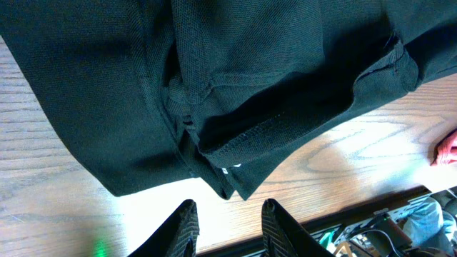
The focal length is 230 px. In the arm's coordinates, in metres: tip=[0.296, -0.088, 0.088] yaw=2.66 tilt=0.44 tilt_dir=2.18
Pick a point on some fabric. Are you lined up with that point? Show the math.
Fabric: pixel (188, 88)
Going straight down, the gripper lands at: (184, 114)
Gap right in the picture: about 0.004 m
Gap up in the picture: about 0.020 m
Picture right, in the arm's axes = (cos(yaw), sin(yaw)) = (cos(2.66), sin(2.66)) = (-0.886, 0.463)
Picture up, in the arm's axes = (-sin(yaw), cos(yaw)) = (-0.463, -0.886)
Move = gap right * picture right + gap up * picture up = 0.004 * (-0.886, 0.463) + 0.020 * (-0.463, -0.886) = (-0.013, -0.016) m
Goal = tip + move = (0.296, -0.088) + (-0.013, -0.016) = (0.283, -0.104) m
Length of the move = sqrt((-0.013)^2 + (-0.016)^2) = 0.021 m
Lined up (within 0.02 m)? 0.021 >= 0.02, so no
